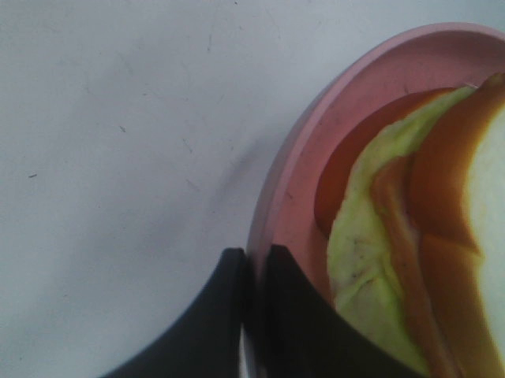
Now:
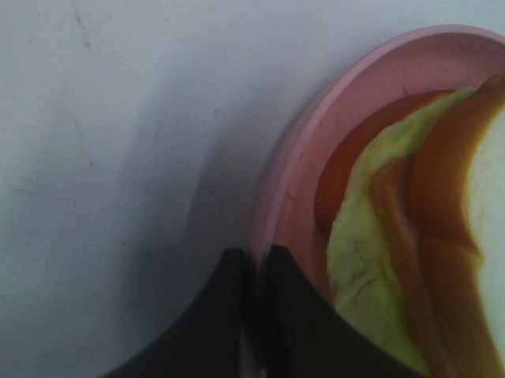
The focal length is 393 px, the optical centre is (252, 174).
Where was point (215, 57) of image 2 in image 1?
[251, 81]
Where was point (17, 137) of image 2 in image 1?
[157, 76]
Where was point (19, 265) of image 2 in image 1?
[136, 128]
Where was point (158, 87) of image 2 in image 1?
[221, 83]
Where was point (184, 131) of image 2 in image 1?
[224, 107]
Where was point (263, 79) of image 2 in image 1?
[270, 101]
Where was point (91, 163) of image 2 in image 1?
[180, 101]
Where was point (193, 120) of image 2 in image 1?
[230, 104]
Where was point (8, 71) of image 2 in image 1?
[165, 48]
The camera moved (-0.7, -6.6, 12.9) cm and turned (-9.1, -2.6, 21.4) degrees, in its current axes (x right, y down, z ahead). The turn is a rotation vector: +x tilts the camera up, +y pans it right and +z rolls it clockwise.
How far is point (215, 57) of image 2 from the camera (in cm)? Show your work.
Same point in image 1: (251, 81)
Lens distortion: small
Without the rotation = (251, 81) rotated by (9.1, 2.6, -21.4) degrees = (221, 17)
Shift in y = 17 - 57 = -40 px
Pixels from centre = 17 - 174 = -157 px
Depth = (focal length * move down - pixels from centre * move ahead) / shift = (393 * (-6.6) - (-157) * 12.9) / (-40) = (-2593.8 - (-2025.3)) / (-40) = -568.5 / (-40) = 14.2 cm
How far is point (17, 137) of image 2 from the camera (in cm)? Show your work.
Same point in image 1: (157, 76)
Lens distortion: small
Without the rotation = (157, 76) rotated by (9.1, 2.6, -21.4) degrees = (130, 50)
Shift in x = 130 - 17 = 113 px
Pixels from centre = 130 - 252 = -122 px
Depth = (focal length * move right - pixels from centre * move ahead) / shift = (393 * (-0.7) - (-122) * 12.9) / 113 = (-275.1 - (-1573.8)) / 113 = 1298.7 / 113 = 11.5 cm
